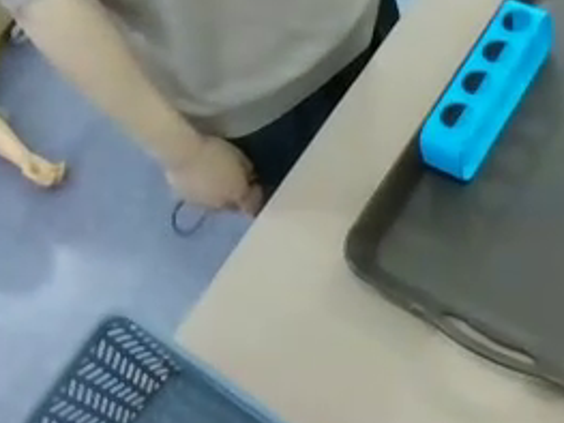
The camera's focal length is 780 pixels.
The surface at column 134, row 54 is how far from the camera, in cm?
72.3 cm
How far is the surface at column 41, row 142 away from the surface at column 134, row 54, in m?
1.491 m
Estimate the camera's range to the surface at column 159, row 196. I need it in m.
1.913 m
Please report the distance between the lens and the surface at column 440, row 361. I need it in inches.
23.9 in
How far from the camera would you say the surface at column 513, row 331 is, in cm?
59.9 cm
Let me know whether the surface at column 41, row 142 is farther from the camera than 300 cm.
nope
